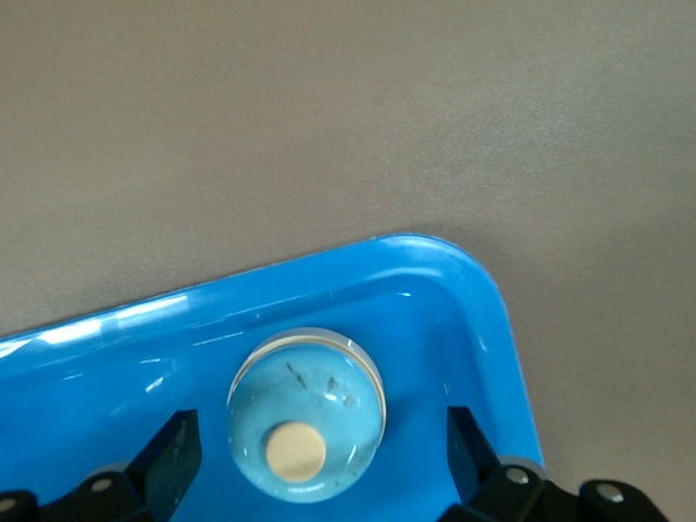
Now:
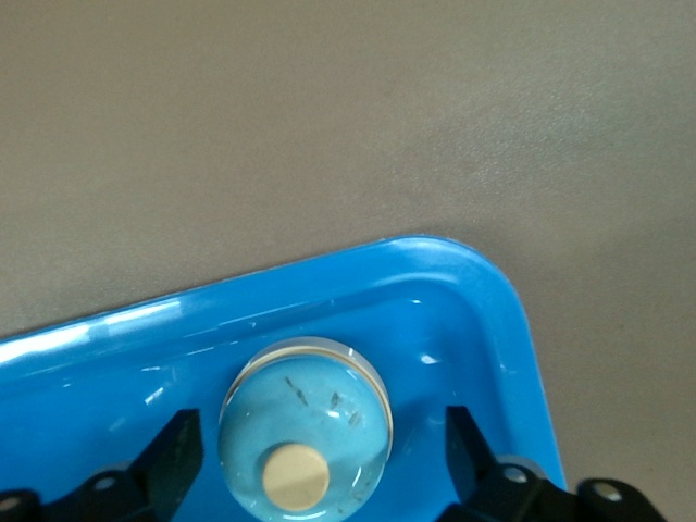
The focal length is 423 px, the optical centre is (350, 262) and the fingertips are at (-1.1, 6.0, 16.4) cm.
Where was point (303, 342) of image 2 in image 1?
[304, 332]
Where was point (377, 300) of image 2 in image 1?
[372, 293]
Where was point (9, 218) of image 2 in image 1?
[34, 220]
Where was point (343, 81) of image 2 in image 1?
[338, 90]
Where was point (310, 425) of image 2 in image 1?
[309, 405]
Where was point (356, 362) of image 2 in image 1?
[352, 351]
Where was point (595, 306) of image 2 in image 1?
[575, 298]
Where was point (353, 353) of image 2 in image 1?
[352, 344]
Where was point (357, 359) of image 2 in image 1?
[354, 348]
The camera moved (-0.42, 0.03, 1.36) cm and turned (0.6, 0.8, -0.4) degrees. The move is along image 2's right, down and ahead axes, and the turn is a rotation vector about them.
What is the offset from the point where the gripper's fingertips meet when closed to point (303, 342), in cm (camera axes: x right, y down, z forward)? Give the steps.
Same point in image 1: (304, 332)
Lens distortion: small
Corrected for the turn = (304, 332) rotated by (-0.6, -0.8, 0.4) degrees = (297, 336)
Disparity in x = 297 - 303 = -6 px, too small to triangulate
Estimated depth ≈ 15.7 cm
Right of the camera = (x - centre x) · depth / focal length = (303 - 350) · 15.7 / 423 = -1.7 cm
Down from the camera = (y - centre y) · depth / focal length = (342 - 262) · 15.7 / 423 = 3.0 cm
From the fingertips = (right, down, depth) - fingertips = (-1.7, 3.0, 15.7) - (-1.1, 6.0, 16.4) = (-0.6, -3.0, -0.7) cm
Is that point where the fingertips would close? no
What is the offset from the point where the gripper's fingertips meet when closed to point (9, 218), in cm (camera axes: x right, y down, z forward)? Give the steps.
Same point in image 1: (34, 220)
Lens distortion: small
Corrected for the turn = (34, 220) rotated by (-0.6, -0.8, 0.4) degrees = (25, 222)
Disparity in x = 25 - 9 = 16 px
Pixels from centre = 25 - 350 = -325 px
Depth = (focal length · move right - pixels from centre · move ahead) / disparity = (423 · (-0.42) - (-325) · 1.36) / 16 = (-177.66 - (-442)) / 16 = 264.34 / 16 = 16.5 cm
Right of the camera ≈ -13.5 cm
Down from the camera ≈ -1.8 cm
From the fingertips = (right, down, depth) - fingertips = (-13.5, -1.8, 16.5) - (-1.1, 6.0, 16.4) = (-12.4, -7.8, 0.1) cm
Is that point where the fingertips would close? no
